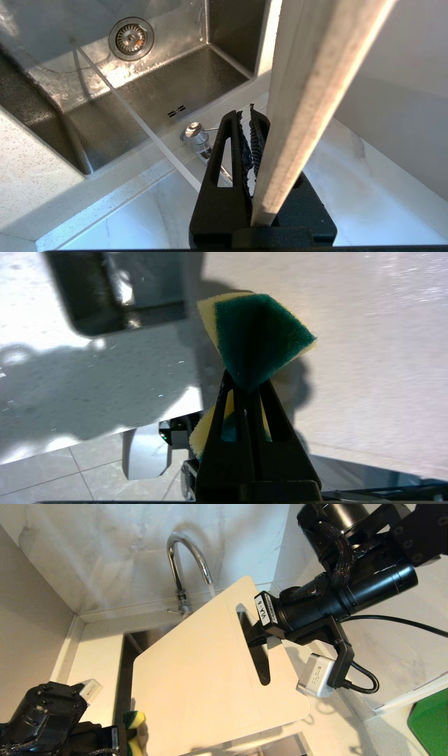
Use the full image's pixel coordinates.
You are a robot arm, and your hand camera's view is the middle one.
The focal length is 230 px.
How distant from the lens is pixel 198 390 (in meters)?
0.26

